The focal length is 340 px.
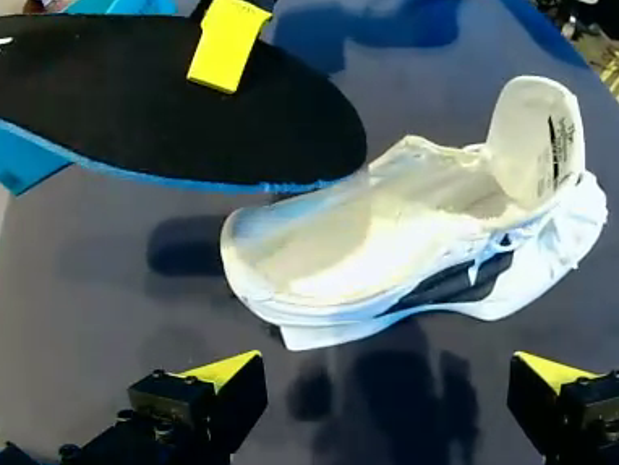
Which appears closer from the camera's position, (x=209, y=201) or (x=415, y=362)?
(x=415, y=362)

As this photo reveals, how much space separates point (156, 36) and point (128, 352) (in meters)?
0.275

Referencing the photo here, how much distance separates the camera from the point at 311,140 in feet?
0.452

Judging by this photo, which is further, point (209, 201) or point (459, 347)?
point (209, 201)

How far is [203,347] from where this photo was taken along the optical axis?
0.270m

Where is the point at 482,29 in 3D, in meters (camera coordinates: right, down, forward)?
(0.227, -0.291, 0.376)

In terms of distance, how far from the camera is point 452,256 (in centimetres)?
15.9

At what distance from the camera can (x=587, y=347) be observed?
19.9cm

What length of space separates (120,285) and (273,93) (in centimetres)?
27.4

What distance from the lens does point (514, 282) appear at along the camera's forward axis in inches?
7.96

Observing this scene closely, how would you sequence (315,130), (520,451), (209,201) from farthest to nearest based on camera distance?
(209,201) > (520,451) > (315,130)

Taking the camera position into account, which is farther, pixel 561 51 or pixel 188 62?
pixel 561 51

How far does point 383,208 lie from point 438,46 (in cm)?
28.6

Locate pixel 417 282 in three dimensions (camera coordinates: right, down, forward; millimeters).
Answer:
(54, 26, 168)

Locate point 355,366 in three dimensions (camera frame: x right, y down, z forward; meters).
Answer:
(0.031, 0.100, 0.240)

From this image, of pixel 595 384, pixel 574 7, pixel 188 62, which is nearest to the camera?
pixel 595 384

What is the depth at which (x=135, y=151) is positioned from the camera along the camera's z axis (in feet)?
0.312

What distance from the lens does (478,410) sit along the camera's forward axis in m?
0.205

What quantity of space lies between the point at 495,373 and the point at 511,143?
0.558 ft

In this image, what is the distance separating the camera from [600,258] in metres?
0.224

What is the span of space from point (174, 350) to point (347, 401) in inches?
6.06

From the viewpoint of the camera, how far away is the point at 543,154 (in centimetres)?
13.3

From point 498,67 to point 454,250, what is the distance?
322 mm
